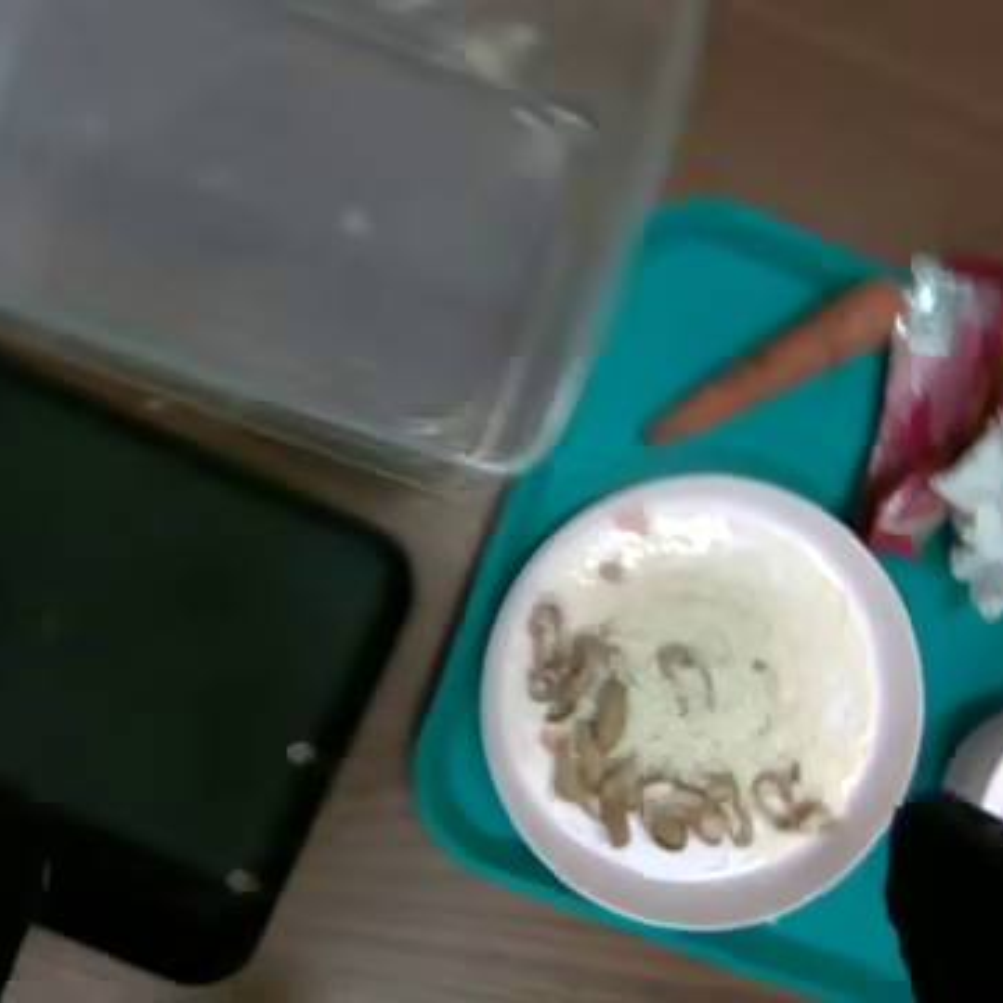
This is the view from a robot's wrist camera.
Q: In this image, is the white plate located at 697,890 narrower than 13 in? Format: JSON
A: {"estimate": true}
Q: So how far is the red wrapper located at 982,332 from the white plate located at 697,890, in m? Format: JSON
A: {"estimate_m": 0.265}
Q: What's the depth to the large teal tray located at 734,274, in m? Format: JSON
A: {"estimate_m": 0.401}
